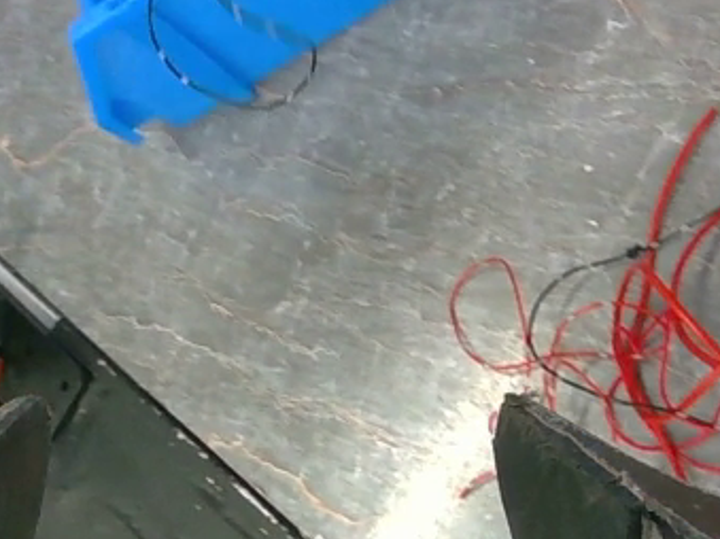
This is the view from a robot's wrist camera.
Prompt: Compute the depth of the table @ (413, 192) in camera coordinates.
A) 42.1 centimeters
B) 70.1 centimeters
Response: A

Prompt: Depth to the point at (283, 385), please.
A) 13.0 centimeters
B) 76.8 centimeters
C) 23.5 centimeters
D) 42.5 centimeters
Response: D

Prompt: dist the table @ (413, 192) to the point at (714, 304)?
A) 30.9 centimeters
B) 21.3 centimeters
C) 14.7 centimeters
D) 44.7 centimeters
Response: C

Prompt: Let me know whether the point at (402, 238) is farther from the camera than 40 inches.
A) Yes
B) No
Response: B

